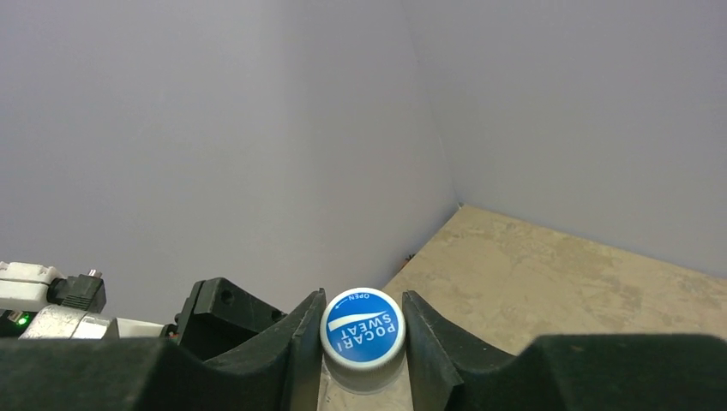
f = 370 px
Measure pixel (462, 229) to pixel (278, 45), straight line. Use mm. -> 584 millimetres
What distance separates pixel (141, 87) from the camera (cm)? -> 50.8 centimetres
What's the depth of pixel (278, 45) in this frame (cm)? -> 60.7 centimetres
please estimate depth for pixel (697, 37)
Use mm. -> 449 millimetres
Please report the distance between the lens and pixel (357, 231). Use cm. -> 81.5 centimetres
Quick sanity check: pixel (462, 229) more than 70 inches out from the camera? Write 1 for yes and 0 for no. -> 0
